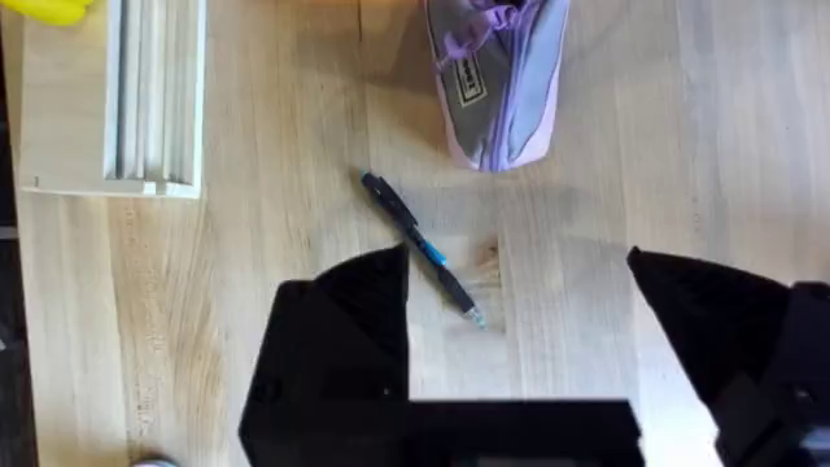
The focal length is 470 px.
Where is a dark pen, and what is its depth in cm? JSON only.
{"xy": [379, 188], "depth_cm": 35.9}
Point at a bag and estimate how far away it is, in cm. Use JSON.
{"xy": [497, 38], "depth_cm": 26.8}
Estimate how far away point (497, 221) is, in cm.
35.6
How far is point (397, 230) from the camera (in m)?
0.365
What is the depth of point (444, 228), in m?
0.361
